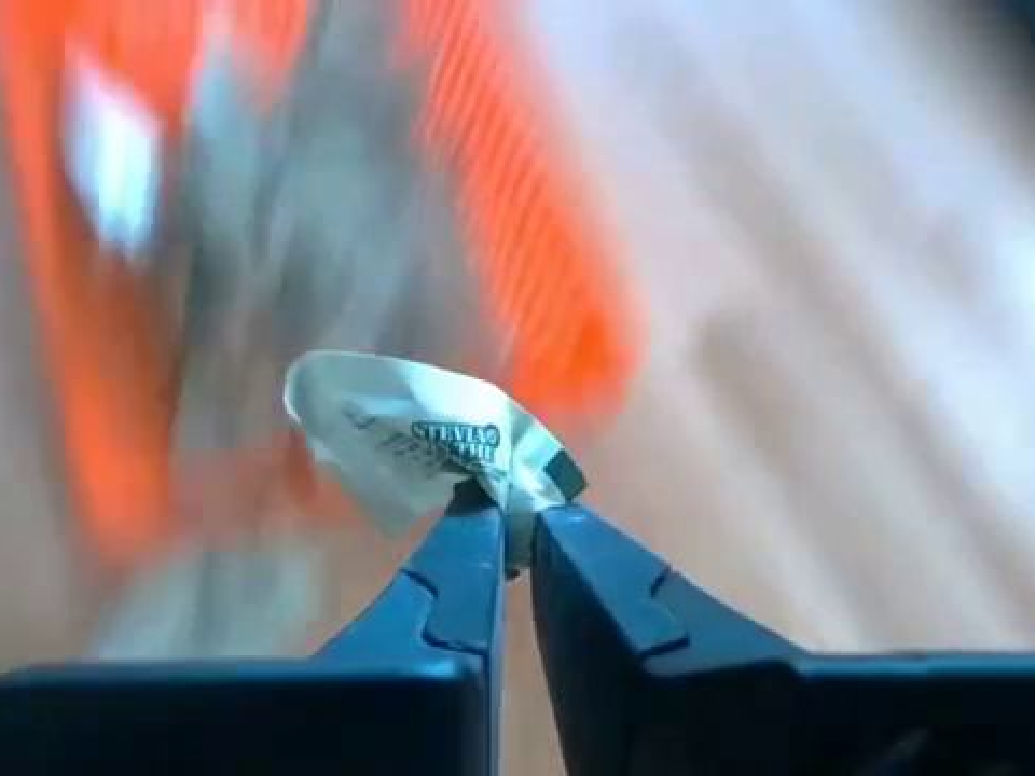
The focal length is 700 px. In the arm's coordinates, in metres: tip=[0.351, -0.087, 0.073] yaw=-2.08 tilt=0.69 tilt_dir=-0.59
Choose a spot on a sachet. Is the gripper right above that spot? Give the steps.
Sachet: pixel (412, 451)
Spot straight below the gripper: (474, 556)
Error right in the picture ≈ -0.016 m
Error up in the picture ≈ 0.007 m
Picture right, in the arm's axes = (cos(yaw), sin(yaw)) = (cos(-2.08), sin(-2.08)) = (-0.487, -0.873)
Picture up, in the arm's axes = (-sin(yaw), cos(yaw)) = (0.873, -0.487)
Move = error right × picture right + error up × picture up = -0.016 × (-0.487, -0.873) + 0.007 × (0.873, -0.487) = (0.014, 0.011) m
Target = tip + move = (0.351, -0.087) + (0.014, 0.011) = (0.365, -0.076) m
Length of the move = √(0.014² + 0.011²) = 0.018 m
Lined up (within 0.02 m)? 0.018 < 0.02, so yes
